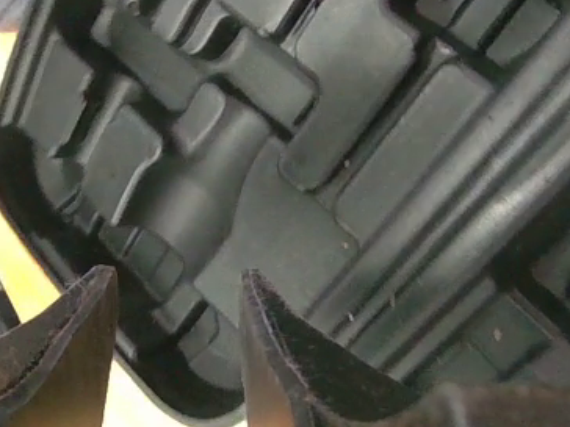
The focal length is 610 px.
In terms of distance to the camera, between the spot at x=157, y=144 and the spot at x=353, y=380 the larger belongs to the spot at x=157, y=144.
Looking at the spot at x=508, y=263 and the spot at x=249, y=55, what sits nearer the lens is the spot at x=508, y=263.
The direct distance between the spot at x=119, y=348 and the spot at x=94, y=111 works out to 8.2 centimeters.
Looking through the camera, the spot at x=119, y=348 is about 20.3 centimeters away.
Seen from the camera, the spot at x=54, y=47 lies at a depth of 20.1 centimeters.
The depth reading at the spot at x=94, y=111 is 20.4 centimeters.
